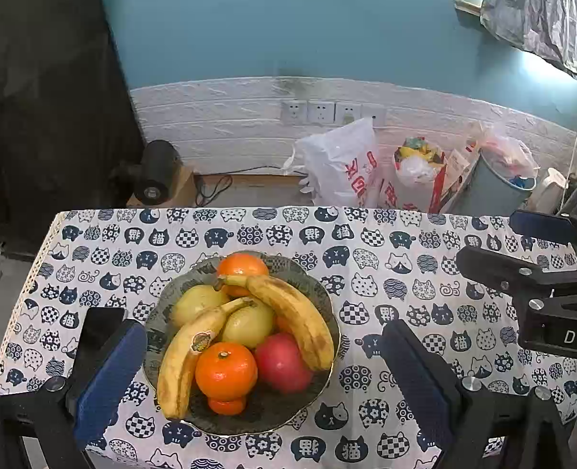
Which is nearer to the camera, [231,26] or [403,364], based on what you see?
[403,364]

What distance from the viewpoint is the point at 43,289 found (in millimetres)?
388

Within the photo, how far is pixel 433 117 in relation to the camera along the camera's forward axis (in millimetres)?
846

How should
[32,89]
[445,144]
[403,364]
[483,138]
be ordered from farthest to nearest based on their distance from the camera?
[445,144] > [483,138] > [32,89] > [403,364]

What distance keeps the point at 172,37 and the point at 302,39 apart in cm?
38.0

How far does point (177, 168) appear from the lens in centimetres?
99.4

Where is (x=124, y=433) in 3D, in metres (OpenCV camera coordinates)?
(-0.196, 0.248, 0.259)

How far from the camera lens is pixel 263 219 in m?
0.475

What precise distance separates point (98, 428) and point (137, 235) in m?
0.462

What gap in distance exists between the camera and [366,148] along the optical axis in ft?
2.805

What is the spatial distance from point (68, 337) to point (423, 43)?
3.585ft

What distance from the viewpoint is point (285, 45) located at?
0.714 meters

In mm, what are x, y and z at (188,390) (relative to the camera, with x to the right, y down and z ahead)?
(-95, 153, 247)

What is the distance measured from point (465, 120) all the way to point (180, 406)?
109.3 cm

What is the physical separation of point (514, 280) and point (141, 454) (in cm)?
39.2

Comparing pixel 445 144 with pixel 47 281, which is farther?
pixel 445 144

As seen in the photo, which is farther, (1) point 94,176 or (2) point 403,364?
(1) point 94,176

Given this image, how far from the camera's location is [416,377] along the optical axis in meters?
0.084

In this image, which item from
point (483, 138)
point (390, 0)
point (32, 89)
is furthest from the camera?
point (483, 138)

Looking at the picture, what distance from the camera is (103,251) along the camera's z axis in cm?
45.2

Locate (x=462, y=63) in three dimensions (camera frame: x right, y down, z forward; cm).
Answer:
(55.7, -52.8, 68.8)

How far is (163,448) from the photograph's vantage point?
0.829 ft

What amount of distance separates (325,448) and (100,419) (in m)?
0.292
